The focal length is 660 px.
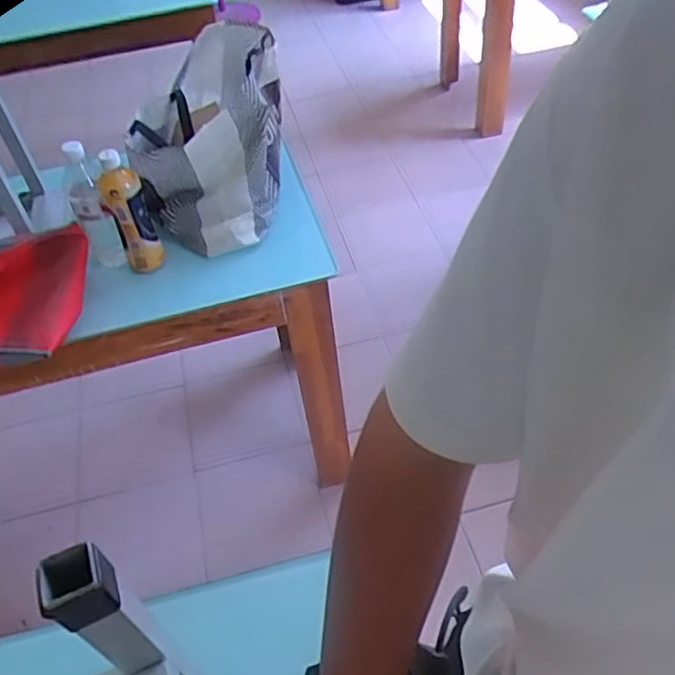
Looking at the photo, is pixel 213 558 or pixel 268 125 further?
pixel 213 558

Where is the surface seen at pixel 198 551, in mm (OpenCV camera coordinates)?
(-365, 561, 1727)

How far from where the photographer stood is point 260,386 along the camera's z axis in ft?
6.078

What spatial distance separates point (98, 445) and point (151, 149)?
1031mm

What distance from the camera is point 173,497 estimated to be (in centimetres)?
173.3

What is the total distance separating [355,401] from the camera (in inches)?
79.21

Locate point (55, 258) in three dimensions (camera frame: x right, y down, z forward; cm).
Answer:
(-47.0, -13.2, 109.7)

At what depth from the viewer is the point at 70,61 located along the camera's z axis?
246.3 cm

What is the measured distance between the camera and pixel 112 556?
65.63 inches

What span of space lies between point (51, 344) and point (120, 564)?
833mm

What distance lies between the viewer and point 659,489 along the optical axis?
0.707 feet

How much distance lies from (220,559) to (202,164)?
1.062m

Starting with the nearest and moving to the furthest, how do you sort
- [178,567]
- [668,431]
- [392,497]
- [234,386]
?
[668,431], [392,497], [178,567], [234,386]

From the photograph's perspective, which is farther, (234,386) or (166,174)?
(234,386)

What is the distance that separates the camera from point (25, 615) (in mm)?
1606

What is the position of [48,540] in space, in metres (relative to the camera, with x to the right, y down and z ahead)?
(-0.745, 0.524, 1.700)

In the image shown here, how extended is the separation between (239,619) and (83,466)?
118.6 centimetres

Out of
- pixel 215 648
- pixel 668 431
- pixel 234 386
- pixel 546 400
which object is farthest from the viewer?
pixel 234 386

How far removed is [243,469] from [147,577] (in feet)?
1.169

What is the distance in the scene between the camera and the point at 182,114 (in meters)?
1.168

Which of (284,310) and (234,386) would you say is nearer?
(284,310)

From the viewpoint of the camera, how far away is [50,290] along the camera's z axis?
108.5 centimetres

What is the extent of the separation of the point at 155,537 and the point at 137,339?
780 mm
